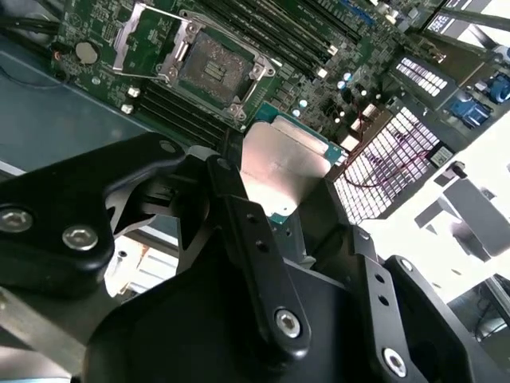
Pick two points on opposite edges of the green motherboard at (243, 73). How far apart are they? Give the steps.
Actual size ≈ 31.6 cm
Endpoints: (67, 73), (382, 73)
Size in the image = 382 − 67 = 315 px
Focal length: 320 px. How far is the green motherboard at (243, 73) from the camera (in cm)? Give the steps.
Depth = focal length × actual size / size in the image = 320 × 31.6 / 315 = 32.1 cm
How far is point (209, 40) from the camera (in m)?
0.294
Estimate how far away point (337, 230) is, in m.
0.125
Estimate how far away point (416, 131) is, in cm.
25.9
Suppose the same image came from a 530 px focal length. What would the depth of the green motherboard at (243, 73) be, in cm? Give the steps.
Depth = focal length × actual size / size in the image = 530 × 31.6 / 315 = 53.2 cm
